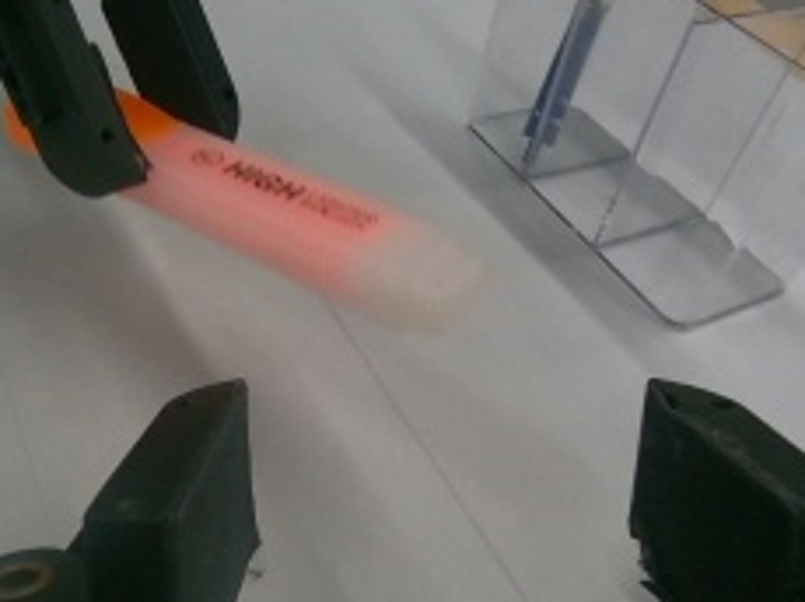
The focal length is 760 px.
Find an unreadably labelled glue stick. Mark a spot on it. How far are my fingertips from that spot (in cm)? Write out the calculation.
Where the fingertips would meet: at (436, 438), depth ≈ 11.2 cm
Unreadably labelled glue stick: at (320, 229), depth ≈ 15.0 cm
Forward = object depth − fingertip depth = 15.0 − 11.2 = 3.8 cm
Right of the fingertips ≈ -2.0 cm
Down from the fingertips ≈ -3.9 cm
Straight-line distance = √(forward² + right² + down²) = √(3.8² + (-2.0)² + (-3.9)²) = 5.8 cm
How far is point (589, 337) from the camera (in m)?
0.238
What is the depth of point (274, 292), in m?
0.232
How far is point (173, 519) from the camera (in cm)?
6.9
